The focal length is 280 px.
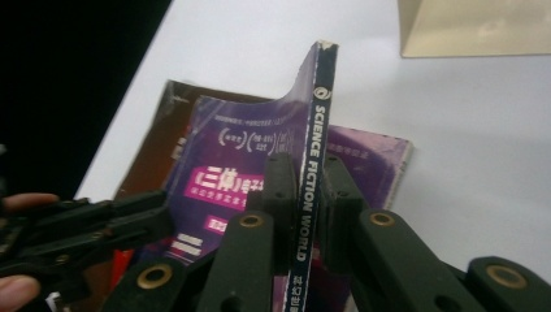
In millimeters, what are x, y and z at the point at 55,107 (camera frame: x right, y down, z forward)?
(-760, -171, 967)

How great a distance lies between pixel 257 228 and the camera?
66 millimetres

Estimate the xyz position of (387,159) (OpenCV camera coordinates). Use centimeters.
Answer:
(6.0, 0.1, 15.0)

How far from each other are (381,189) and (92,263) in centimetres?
18.4

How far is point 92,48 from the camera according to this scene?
1.050m

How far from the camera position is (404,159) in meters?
0.151

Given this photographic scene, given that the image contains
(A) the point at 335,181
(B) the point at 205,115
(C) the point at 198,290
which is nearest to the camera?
(C) the point at 198,290

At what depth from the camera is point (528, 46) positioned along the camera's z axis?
5.31 inches

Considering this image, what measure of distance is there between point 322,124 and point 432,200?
0.288ft

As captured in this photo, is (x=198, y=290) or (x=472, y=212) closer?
(x=198, y=290)

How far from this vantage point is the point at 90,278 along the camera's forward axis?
291 mm

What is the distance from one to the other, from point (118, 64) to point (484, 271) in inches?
52.03

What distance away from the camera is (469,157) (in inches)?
5.25

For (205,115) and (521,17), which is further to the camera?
(205,115)

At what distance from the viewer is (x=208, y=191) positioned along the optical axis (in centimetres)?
20.6

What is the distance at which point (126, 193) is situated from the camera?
0.310m

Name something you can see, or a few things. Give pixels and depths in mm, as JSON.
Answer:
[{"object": "top purple magazine", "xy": [226, 181], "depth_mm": 199}]

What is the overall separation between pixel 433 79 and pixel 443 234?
84mm
